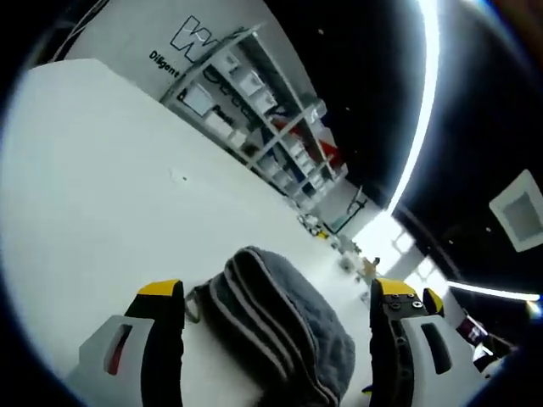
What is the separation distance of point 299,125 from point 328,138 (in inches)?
63.88

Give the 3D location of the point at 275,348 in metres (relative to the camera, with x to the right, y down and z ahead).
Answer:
(0.000, 0.109, 0.102)

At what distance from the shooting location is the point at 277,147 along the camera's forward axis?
3.594m

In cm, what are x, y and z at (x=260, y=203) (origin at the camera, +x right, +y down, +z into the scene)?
(-5.7, 0.2, 69.4)

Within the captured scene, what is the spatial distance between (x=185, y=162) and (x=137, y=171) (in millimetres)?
193

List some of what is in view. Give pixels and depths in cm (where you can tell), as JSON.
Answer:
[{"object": "desk", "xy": [93, 195]}, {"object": "towel", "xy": [276, 326], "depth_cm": 11.5}]

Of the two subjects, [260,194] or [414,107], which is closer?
[260,194]

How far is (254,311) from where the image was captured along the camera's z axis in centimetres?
12.2

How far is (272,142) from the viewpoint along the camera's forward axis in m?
2.517

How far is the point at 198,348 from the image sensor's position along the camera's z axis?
10.1 cm

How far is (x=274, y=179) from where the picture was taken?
3.433m

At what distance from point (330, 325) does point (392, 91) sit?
9.174 ft

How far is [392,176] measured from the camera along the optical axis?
11.859ft

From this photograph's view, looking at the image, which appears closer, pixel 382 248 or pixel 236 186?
pixel 236 186

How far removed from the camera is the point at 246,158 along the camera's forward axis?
98.92 inches

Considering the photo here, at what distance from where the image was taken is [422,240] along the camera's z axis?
14.681 ft

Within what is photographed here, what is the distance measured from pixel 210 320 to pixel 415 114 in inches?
117.59

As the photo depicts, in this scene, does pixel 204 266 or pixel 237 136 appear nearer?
pixel 204 266
